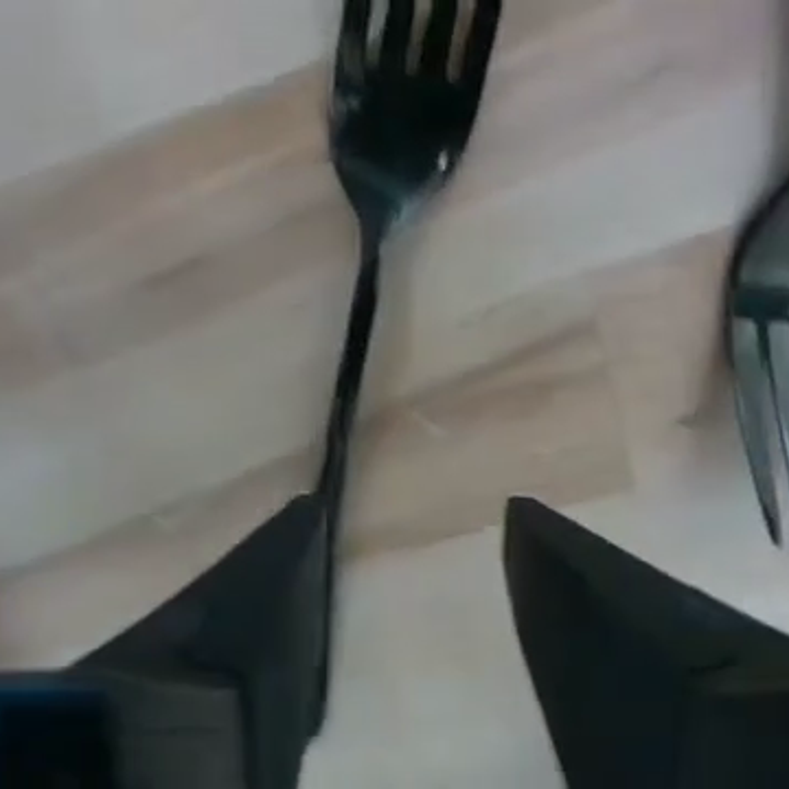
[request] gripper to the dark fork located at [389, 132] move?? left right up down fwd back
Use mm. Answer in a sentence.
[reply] The displacement from the fingertips to the dark fork located at [389, 132] in the end-effector frame is 4 mm left, 57 mm up and 25 mm forward.
